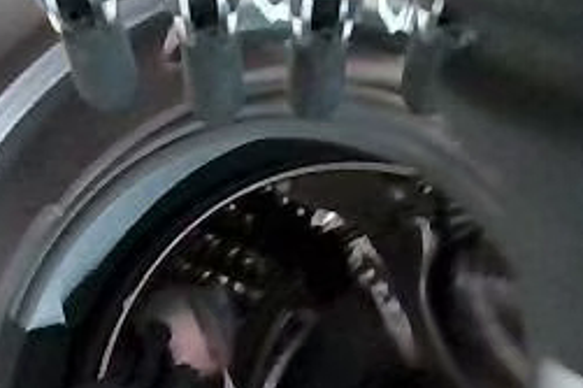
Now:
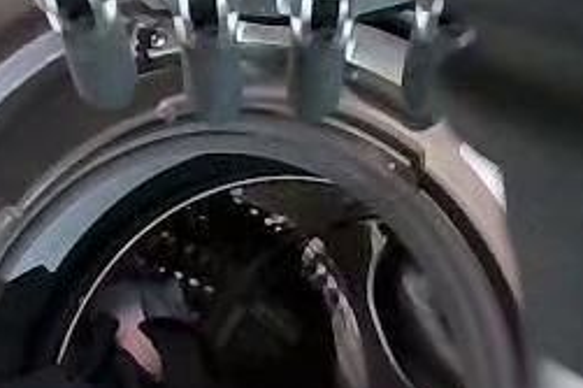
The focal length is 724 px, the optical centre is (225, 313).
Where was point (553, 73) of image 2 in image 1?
on the gripper
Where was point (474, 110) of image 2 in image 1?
on the gripper
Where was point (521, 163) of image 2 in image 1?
on the gripper
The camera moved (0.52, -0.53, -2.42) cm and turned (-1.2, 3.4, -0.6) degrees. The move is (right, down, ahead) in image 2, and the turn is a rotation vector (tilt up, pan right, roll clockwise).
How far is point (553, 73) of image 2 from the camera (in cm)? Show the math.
In image 1: it moves with the camera, so can't triangulate
Depth by eye ≈ 6.0 cm
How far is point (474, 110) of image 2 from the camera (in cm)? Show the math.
In image 1: it moves with the camera, so can't triangulate
Depth by eye ≈ 6.9 cm
